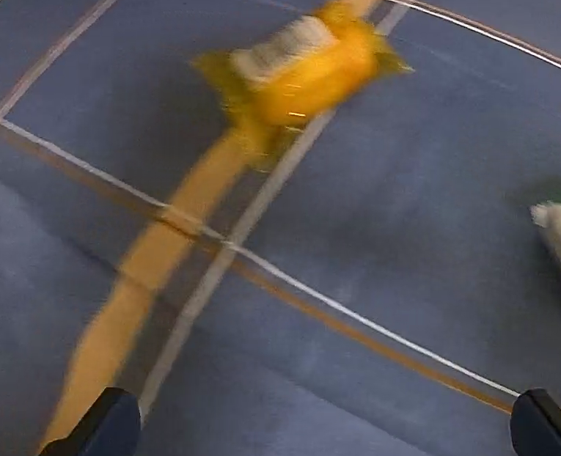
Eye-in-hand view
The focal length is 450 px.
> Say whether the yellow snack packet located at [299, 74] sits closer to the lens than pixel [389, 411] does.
no
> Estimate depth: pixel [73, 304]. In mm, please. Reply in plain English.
Pixel [73, 304] has a depth from the camera of 218 mm.
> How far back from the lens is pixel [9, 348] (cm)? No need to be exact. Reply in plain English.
Relative to the camera, pixel [9, 348] sits at a depth of 21 cm.
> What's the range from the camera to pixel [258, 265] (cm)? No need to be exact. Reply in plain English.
Pixel [258, 265] appears at a camera distance of 22 cm.
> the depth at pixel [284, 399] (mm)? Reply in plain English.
Pixel [284, 399] lies at roughly 187 mm from the camera.
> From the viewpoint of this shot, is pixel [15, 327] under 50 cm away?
yes
